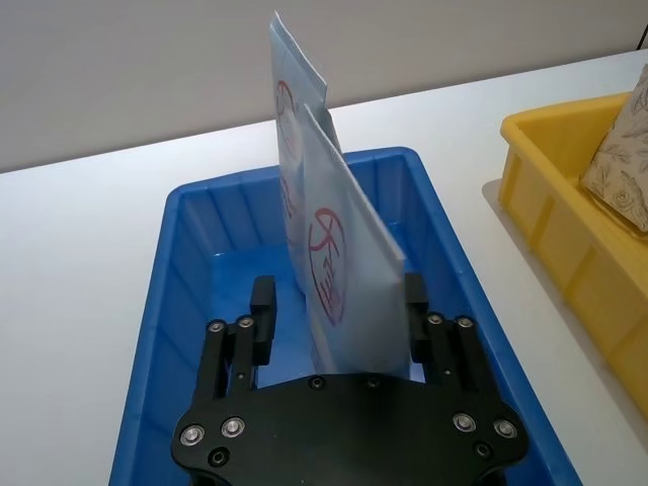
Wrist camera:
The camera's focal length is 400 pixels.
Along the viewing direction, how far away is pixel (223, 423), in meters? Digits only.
0.11
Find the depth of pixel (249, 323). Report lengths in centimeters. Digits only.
15
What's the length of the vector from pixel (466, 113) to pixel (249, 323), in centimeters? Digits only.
39
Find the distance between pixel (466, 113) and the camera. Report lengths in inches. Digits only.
17
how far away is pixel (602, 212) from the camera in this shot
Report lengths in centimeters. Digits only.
31
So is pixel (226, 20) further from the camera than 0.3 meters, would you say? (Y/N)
Y.
